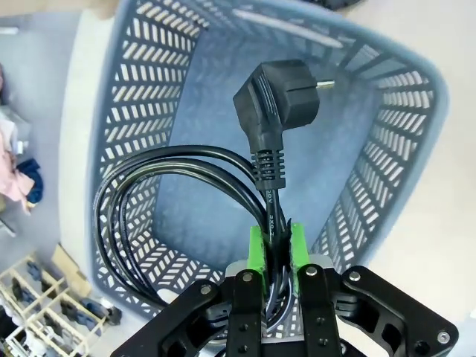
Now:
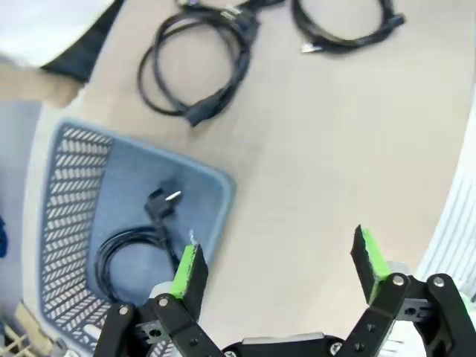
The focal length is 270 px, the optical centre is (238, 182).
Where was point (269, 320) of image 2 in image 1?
[392, 273]
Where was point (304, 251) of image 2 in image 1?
[447, 189]
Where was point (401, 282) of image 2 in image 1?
on the gripper
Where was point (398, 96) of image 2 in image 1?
out of view
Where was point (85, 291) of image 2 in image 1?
[152, 241]
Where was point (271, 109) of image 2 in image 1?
[421, 10]
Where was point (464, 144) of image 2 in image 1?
out of view
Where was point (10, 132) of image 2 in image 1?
[41, 71]
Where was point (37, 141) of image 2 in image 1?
[71, 76]
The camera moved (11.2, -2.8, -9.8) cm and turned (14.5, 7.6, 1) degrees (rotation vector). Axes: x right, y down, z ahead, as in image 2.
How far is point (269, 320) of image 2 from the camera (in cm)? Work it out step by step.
Match in image 1: (392, 273)
Lens distortion: too large to triangulate
Depth ≈ 37.2 cm
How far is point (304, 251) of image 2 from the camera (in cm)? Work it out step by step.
Match in image 1: (447, 189)
Lens distortion: too large to triangulate
Depth ≈ 35.8 cm
